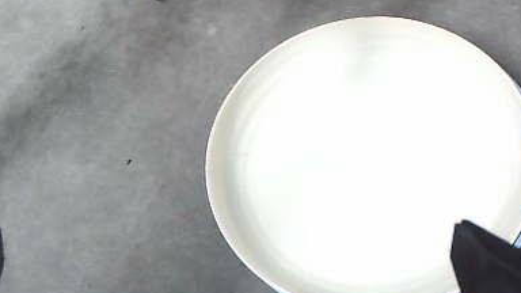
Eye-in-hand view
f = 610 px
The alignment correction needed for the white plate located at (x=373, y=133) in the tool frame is 9.9 cm right and 10.2 cm down.
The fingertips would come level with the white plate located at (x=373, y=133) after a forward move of 27.1 cm.
